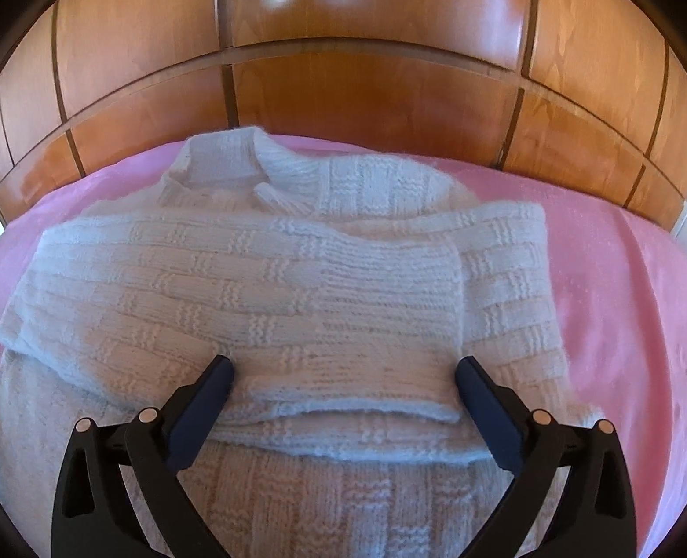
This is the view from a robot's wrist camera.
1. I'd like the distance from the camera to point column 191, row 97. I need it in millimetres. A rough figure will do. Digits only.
267
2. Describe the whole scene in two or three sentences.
A pale, textured knitted item, likely a sweater, lies loosely folded on a pink surface. Behind it is a curved-looking barrier of glossy brown wood-like panels with dark seams. Two black gripper fingers with dark blue pads reach in from the bottom, touching or nearly touching the knit fabric.
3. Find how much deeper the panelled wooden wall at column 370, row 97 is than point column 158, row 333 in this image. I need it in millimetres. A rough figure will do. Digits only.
182
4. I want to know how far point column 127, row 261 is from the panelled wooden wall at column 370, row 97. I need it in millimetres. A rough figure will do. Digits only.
313
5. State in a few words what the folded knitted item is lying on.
A pink surface
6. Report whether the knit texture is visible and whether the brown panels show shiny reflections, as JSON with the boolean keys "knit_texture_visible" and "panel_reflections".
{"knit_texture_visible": true, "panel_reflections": true}
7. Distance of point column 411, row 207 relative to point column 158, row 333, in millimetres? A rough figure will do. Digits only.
144
